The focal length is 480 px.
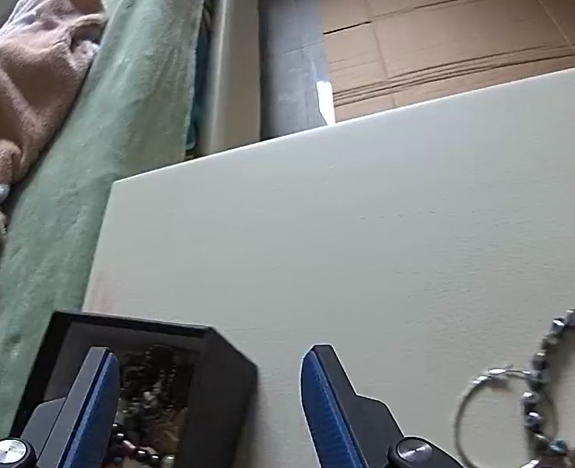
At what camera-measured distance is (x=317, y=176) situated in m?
0.307

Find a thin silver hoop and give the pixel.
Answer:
[493, 423]

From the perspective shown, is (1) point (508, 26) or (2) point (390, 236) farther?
(1) point (508, 26)

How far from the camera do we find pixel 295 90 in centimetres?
105.0

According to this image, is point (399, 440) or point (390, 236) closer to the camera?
point (399, 440)

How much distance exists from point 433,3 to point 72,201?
1015 mm

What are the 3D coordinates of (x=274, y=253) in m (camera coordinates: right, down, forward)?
(-0.008, 0.012, 0.287)

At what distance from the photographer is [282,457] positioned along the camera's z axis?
8.67 inches

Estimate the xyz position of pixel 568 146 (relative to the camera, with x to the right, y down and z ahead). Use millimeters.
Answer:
(171, -51, 250)

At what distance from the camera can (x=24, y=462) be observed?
0.068 meters

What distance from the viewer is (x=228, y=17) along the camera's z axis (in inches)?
33.03

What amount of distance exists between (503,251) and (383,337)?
0.078m

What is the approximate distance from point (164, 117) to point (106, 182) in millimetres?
139

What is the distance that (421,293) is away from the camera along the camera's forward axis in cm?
24.2

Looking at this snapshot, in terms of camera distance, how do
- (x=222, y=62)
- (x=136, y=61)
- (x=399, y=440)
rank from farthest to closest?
(x=222, y=62)
(x=136, y=61)
(x=399, y=440)

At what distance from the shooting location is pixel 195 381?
0.194 meters

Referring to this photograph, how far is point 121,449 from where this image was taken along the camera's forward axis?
215 millimetres

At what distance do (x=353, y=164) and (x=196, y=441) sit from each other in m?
0.191
